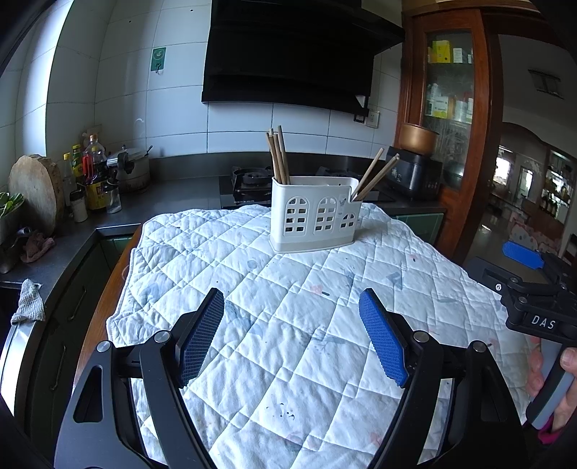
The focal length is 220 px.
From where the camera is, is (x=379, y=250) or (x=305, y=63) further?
(x=305, y=63)

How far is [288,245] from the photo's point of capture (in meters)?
0.452

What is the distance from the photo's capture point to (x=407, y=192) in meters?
1.004

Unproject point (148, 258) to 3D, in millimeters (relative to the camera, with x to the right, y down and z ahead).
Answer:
(-284, 50, 374)

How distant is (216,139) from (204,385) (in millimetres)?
1074

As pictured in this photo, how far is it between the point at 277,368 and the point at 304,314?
0.322 ft

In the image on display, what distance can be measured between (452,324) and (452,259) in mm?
993

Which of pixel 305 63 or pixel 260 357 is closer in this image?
pixel 260 357

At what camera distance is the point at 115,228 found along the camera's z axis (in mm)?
537

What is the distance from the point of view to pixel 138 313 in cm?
26.3

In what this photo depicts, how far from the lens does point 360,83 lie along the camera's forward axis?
0.989m

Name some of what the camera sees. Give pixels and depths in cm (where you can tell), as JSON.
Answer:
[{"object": "quilted cloth", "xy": [289, 325], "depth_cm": 29.0}, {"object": "white plastic utensil holder", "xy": [315, 214], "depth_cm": 43.1}, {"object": "wooden board", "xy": [34, 191]}]

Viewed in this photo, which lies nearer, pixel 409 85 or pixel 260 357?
pixel 260 357

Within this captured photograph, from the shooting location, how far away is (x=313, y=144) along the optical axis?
118.0cm

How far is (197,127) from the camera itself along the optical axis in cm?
94.1

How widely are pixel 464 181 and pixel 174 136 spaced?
1509 mm

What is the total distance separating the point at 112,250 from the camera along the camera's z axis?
0.561m

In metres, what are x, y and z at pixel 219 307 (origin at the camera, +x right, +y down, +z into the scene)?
(-0.037, 0.038, 0.106)
